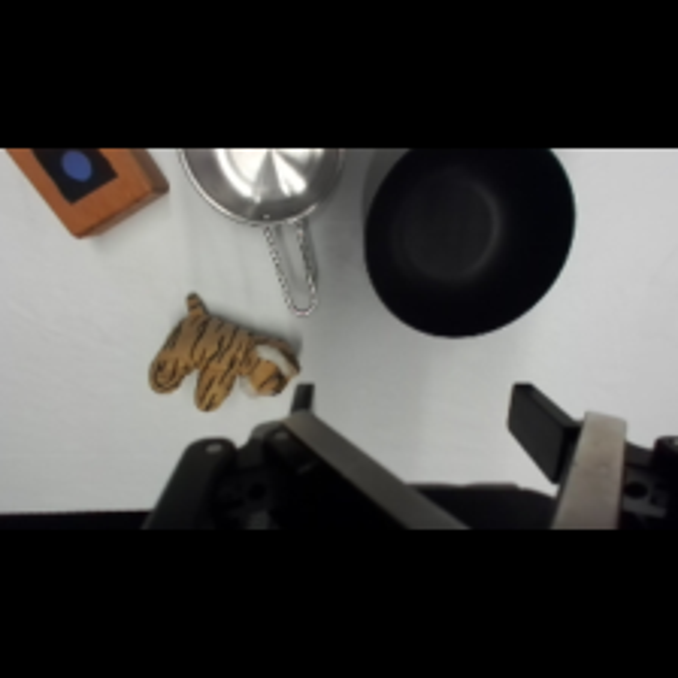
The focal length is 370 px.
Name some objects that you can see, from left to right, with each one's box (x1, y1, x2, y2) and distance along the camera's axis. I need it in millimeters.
1. orange box: [6, 148, 170, 239]; 310 mm
2. tiger plush toy: [151, 294, 300, 412]; 351 mm
3. stainless steel pan: [179, 148, 345, 318]; 346 mm
4. black bowl: [366, 148, 575, 336]; 369 mm

